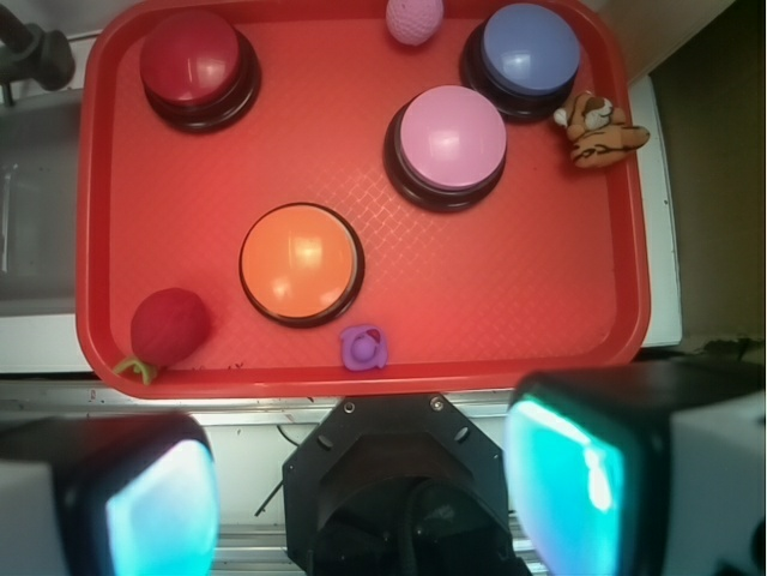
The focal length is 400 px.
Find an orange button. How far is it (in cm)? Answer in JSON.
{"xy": [300, 263], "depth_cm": 25.4}
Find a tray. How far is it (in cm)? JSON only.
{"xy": [527, 325], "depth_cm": 28.6}
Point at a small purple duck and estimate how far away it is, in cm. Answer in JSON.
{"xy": [361, 348], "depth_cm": 26.6}
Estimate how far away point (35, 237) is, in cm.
29.4
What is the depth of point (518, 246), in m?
0.29
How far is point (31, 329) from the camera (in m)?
0.29
